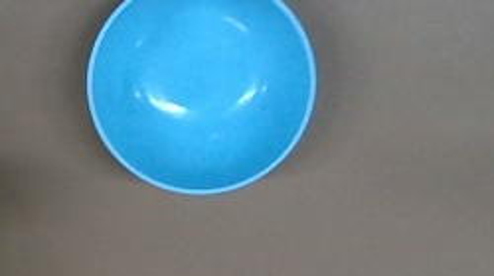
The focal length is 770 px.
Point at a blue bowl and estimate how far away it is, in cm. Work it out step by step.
Location: (202, 64)
Edges: (87, 82), (315, 82)
Size in the image = 315 − 87 = 228 px
Actual size ≈ 13.5 cm
Depth = focal length × actual size ÷ size in the image = 770 × 13.5 ÷ 228 = 45.6 cm
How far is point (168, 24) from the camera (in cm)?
48.0
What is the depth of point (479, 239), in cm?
53.9
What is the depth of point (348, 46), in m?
0.51
